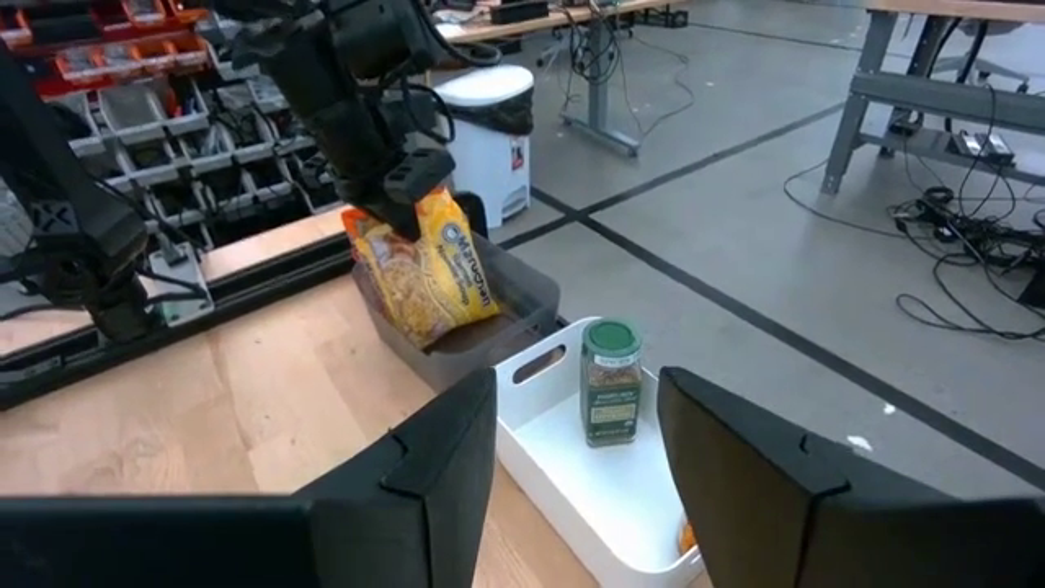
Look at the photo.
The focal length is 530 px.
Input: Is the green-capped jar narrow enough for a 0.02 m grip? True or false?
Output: False.
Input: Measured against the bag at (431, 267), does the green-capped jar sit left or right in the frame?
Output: Right.
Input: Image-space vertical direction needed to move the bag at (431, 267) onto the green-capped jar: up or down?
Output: Down.
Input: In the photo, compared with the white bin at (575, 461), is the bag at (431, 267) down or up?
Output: Up.
